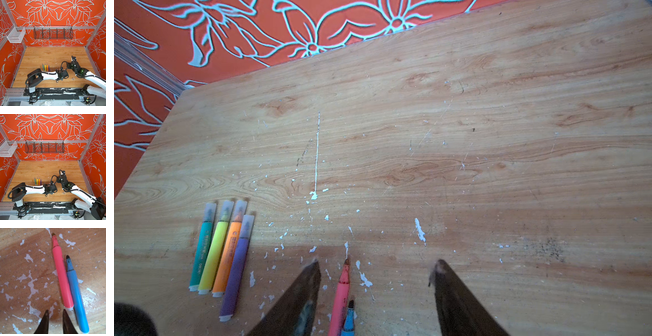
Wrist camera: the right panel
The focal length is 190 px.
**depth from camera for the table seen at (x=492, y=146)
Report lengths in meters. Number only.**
0.265

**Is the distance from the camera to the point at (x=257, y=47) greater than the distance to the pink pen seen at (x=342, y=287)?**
Yep

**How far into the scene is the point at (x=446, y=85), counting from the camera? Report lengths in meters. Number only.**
0.333

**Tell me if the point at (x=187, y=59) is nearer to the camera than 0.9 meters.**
Yep

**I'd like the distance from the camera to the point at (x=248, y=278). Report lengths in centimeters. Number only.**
28.1

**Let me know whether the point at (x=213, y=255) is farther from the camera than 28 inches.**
Nope

